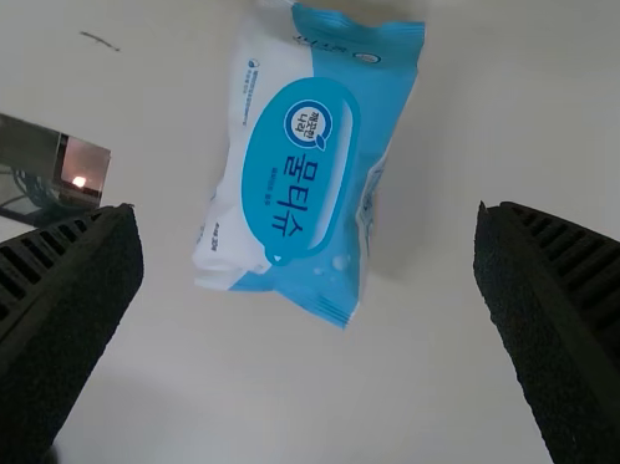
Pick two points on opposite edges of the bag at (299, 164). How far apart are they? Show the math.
Real size: about 13.4 cm
Opposite edges: (268, 290), (338, 12)
Size in the image = sqrt((338 - 268)^2 + (290 - 12)^2) = 287 px
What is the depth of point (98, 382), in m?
0.301
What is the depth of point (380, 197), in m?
0.266
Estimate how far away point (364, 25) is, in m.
0.251
